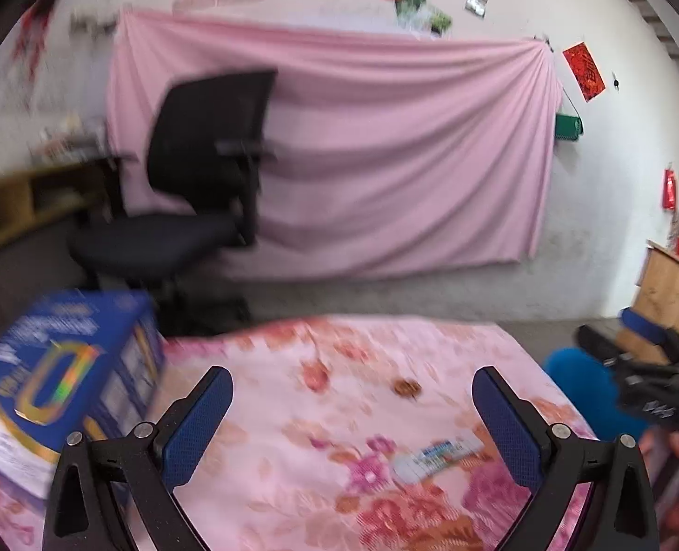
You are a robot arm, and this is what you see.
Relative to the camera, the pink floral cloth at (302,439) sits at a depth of 172 mm.
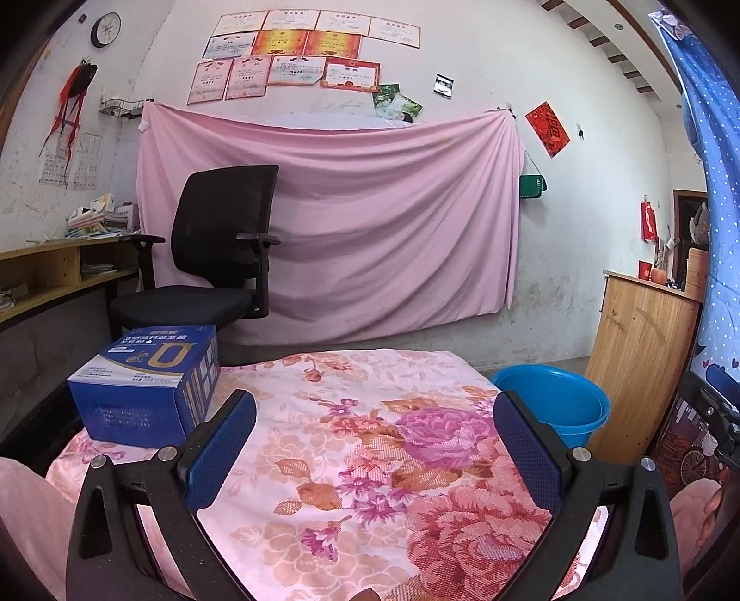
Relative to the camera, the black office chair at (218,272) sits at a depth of 984 mm.
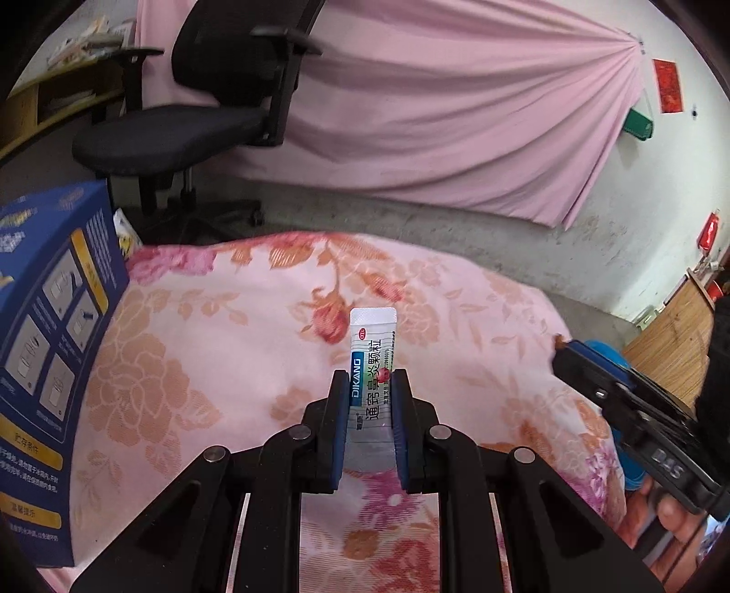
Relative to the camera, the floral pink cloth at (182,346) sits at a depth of 121 mm.
